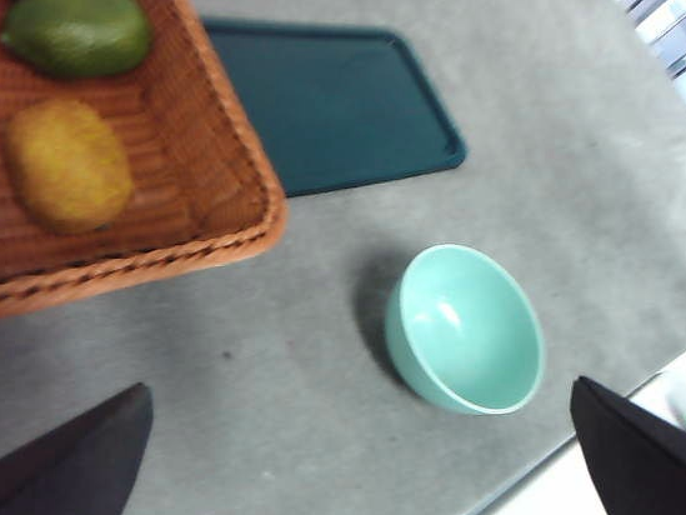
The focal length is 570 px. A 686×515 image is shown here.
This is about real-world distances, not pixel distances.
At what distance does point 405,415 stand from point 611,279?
12.52 inches

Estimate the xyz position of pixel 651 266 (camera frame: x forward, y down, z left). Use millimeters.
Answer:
(631, 11, -349)

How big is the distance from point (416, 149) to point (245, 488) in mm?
325

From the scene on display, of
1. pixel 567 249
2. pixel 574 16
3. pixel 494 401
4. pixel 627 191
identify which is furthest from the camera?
pixel 574 16

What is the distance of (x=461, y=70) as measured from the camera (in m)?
0.619

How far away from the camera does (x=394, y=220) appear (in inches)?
18.38

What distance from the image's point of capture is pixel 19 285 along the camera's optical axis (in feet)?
0.822

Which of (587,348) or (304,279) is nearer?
(304,279)

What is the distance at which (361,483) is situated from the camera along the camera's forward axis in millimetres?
351

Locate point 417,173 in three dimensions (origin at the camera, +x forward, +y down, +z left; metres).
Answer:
(0.499, -0.075, -0.066)

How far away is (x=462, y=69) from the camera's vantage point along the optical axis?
622 millimetres

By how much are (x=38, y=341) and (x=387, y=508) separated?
8.75 inches

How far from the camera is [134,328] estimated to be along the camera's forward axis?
32.7 cm

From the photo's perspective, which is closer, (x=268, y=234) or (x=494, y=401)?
(x=268, y=234)

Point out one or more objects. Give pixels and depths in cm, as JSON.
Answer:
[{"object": "basket", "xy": [235, 146], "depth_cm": 34.4}, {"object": "plate", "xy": [325, 103], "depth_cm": 48.5}, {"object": "mint-teal bowl", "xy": [469, 329], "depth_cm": 43.4}, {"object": "yellowish fruit", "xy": [69, 165], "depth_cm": 29.8}]

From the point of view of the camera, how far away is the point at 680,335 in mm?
598

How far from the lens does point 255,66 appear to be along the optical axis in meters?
0.464

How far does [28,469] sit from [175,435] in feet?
0.775
